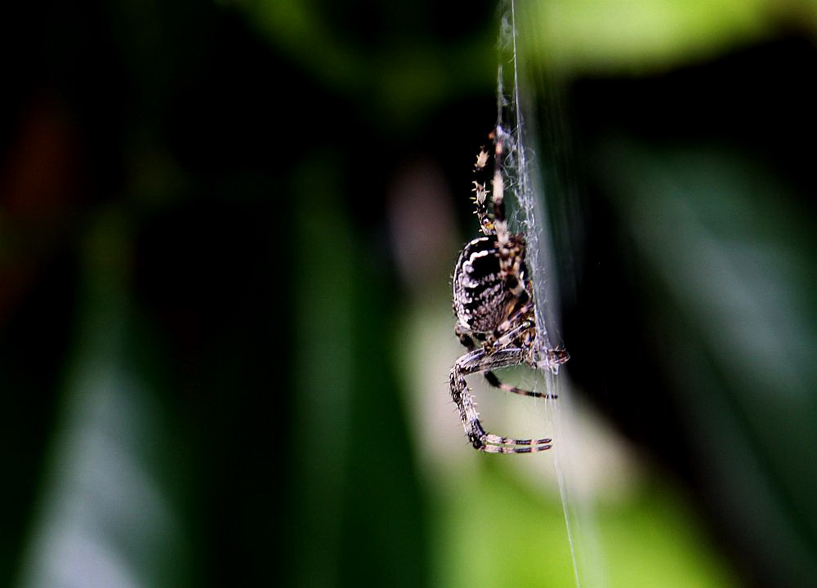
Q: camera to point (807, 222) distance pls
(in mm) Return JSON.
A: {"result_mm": 119}
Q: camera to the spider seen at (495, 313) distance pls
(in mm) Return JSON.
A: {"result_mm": 109}
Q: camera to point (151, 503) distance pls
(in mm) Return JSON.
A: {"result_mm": 114}
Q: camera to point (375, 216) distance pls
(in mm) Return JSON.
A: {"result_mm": 133}
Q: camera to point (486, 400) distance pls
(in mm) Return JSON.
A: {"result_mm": 126}
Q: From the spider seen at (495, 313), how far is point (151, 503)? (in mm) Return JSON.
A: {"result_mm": 41}
